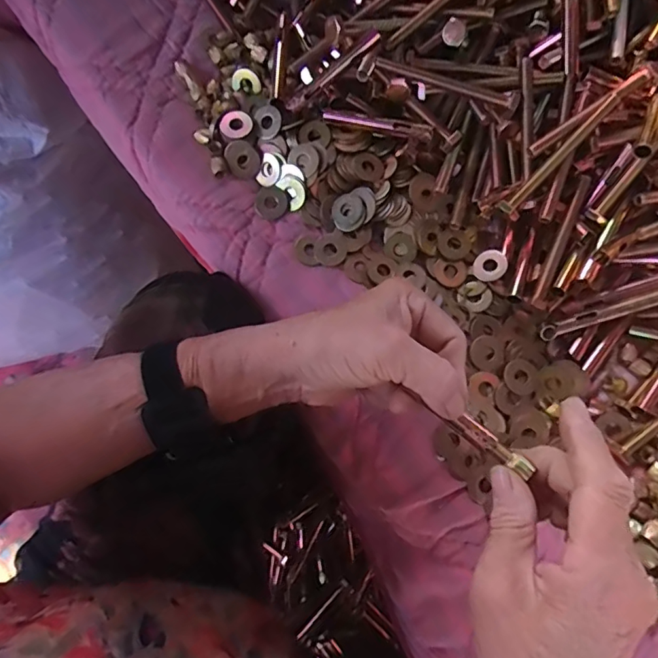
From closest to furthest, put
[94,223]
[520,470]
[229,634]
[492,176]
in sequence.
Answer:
[520,470] < [229,634] < [492,176] < [94,223]

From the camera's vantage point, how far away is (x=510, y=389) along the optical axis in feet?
1.143

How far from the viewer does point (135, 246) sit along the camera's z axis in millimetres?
705

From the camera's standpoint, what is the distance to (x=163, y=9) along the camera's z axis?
41.7cm

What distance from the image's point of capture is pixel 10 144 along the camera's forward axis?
0.556 meters

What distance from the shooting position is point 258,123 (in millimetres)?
382

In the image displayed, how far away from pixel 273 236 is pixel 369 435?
0.163 m

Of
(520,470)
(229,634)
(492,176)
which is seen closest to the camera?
(520,470)

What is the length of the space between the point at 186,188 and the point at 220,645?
12.67 inches

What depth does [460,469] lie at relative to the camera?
336mm

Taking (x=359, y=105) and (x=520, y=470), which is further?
(x=359, y=105)

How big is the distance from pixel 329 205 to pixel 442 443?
0.633 ft

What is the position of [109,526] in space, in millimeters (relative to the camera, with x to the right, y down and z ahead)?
(-152, 137, 345)

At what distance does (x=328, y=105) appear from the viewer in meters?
0.381

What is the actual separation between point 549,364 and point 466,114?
204 mm

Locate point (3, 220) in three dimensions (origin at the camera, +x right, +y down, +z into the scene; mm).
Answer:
(-382, -128, 586)

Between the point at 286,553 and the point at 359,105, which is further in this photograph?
the point at 286,553

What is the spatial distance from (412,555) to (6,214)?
576 mm

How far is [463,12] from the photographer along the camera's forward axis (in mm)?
368

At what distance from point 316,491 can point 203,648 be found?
0.417 meters

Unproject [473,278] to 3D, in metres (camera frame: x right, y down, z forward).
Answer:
(0.109, -0.038, 0.377)

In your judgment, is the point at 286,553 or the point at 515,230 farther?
the point at 286,553

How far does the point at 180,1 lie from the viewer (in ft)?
1.398
